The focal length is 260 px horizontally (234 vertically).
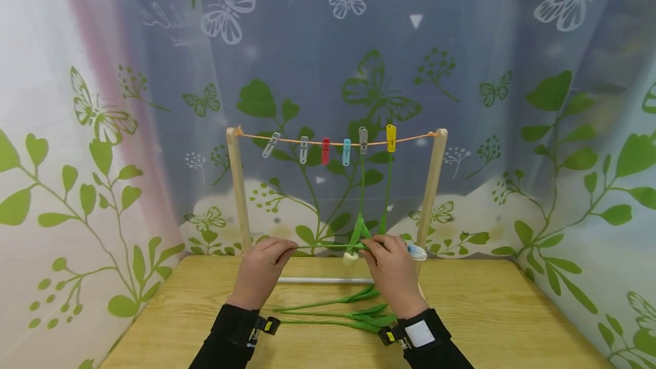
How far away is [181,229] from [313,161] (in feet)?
1.49

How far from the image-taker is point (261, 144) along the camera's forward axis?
1.917 feet

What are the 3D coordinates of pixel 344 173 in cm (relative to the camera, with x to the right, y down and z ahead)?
(3.8, -2.9, 61.8)

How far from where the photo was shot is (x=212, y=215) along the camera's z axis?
0.70 metres

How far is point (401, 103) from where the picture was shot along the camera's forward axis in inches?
20.82

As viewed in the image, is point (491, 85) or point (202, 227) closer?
point (491, 85)

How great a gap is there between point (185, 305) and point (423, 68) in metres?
0.79

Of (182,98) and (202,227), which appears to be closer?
(182,98)

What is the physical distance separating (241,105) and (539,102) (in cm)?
60.7

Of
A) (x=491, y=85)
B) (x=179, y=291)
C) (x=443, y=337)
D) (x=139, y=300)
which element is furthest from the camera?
(x=179, y=291)

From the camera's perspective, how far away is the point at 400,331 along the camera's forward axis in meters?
0.43

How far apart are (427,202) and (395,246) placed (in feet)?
0.45

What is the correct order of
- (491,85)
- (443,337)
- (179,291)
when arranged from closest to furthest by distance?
(443,337)
(491,85)
(179,291)

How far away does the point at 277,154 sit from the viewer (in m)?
0.60

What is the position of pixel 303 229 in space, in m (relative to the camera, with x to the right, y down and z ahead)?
(-0.069, 0.140, 0.722)

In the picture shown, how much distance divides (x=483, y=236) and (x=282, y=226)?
1.838ft

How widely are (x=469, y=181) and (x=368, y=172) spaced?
0.805 feet

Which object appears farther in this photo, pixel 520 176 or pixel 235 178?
pixel 520 176

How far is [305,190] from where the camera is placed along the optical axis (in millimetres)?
648

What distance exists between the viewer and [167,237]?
2.335 ft

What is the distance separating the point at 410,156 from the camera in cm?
61.2

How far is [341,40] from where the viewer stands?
1.563 ft

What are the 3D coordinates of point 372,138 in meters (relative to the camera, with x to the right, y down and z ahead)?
(0.098, -0.114, 0.567)
